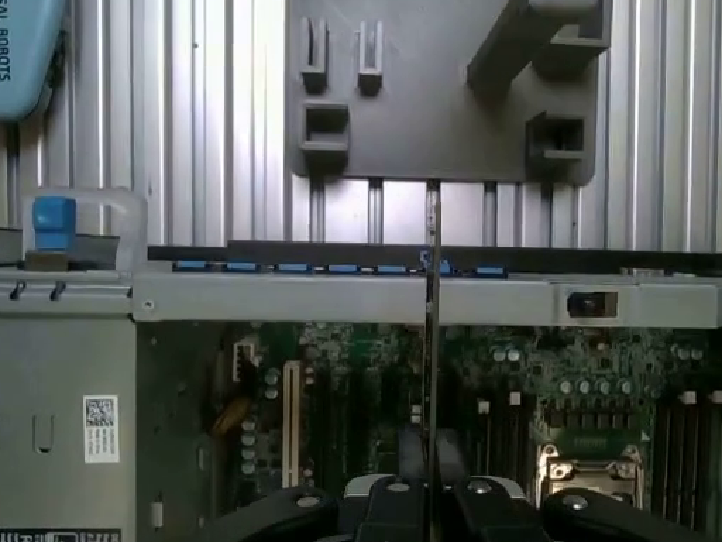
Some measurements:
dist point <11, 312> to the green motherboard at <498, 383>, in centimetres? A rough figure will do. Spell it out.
twenty-seven centimetres
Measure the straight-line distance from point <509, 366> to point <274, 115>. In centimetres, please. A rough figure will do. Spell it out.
twenty-three centimetres
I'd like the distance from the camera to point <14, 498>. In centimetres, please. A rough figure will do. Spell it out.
twenty-one centimetres
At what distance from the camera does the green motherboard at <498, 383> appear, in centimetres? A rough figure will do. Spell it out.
thirty-six centimetres
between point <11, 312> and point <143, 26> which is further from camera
point <143, 26>
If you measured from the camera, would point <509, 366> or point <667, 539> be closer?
point <667, 539>
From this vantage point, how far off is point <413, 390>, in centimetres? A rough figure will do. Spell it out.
thirty-six centimetres
